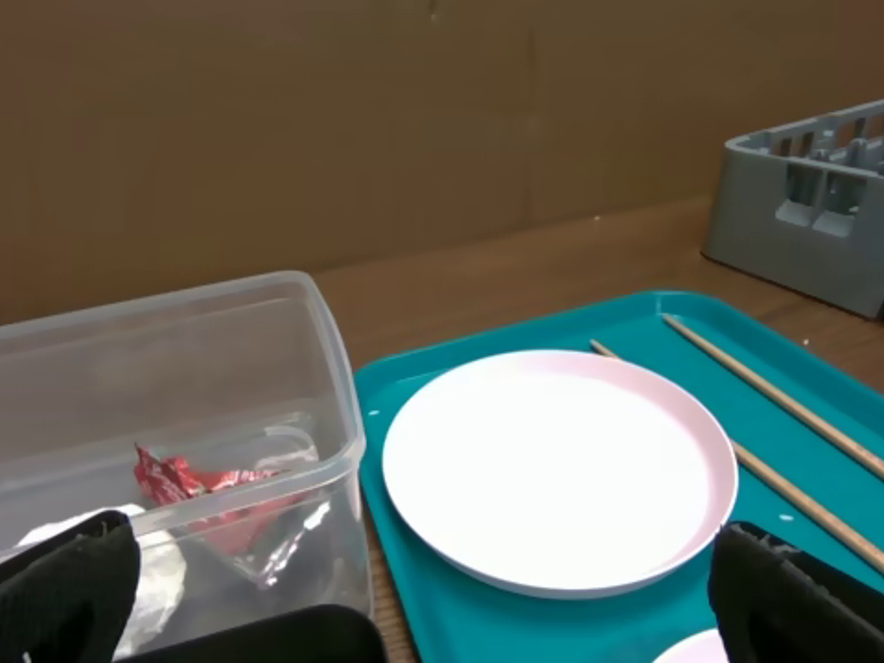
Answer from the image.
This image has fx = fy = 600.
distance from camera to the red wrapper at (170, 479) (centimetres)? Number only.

34.4

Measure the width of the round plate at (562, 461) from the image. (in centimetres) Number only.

18.1

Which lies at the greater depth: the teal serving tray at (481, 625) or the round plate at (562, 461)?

round plate

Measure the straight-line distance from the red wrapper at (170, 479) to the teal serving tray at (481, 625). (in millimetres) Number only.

195

